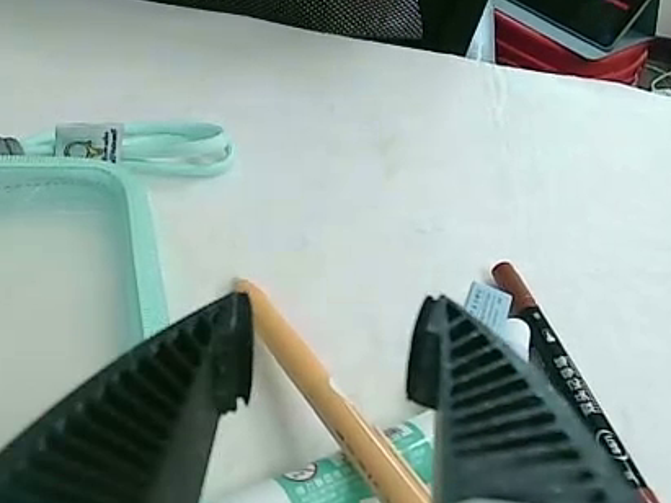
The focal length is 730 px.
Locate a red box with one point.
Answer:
(568, 59)

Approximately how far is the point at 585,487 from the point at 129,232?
21.9 centimetres

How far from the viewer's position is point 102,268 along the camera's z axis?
26.7 centimetres

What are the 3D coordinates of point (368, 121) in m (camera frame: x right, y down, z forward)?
(0.016, -0.065, 0.366)

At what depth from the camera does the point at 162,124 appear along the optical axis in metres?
0.322

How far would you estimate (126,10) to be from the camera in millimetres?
392

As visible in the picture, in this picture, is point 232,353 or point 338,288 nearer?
point 232,353

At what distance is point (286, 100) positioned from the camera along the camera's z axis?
36.4 centimetres

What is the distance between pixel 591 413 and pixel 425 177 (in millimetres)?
133

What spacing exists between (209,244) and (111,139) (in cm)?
7.1

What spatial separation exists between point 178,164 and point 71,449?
0.234 m

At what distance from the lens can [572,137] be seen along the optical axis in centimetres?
39.7

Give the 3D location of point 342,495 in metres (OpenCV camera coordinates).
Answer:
(0.002, 0.069, 0.215)

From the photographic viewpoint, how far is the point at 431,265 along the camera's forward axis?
0.999 feet

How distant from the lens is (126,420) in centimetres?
9.8

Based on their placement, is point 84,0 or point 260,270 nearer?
point 260,270

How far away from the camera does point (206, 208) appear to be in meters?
0.299

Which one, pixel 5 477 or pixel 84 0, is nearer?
pixel 5 477
